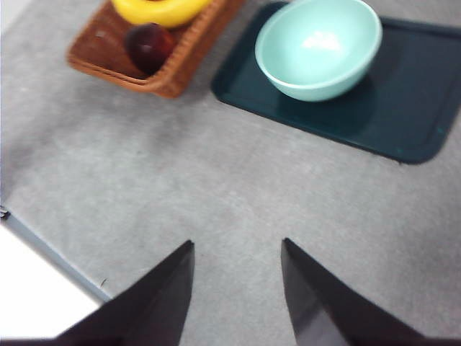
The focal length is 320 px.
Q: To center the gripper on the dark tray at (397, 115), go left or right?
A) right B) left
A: A) right
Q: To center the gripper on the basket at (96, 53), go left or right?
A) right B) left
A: B) left
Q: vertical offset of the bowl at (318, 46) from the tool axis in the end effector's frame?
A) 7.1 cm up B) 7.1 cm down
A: A) 7.1 cm up
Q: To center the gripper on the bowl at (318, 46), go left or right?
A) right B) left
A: A) right
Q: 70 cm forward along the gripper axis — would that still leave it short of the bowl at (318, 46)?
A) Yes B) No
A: B) No
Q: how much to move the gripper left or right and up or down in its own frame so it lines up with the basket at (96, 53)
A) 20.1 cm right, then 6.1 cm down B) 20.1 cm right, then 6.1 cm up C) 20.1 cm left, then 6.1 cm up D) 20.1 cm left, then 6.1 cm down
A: C) 20.1 cm left, then 6.1 cm up
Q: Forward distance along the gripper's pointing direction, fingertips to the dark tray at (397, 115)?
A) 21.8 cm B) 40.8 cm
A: A) 21.8 cm
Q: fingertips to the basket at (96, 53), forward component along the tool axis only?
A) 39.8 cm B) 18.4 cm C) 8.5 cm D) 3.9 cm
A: A) 39.8 cm
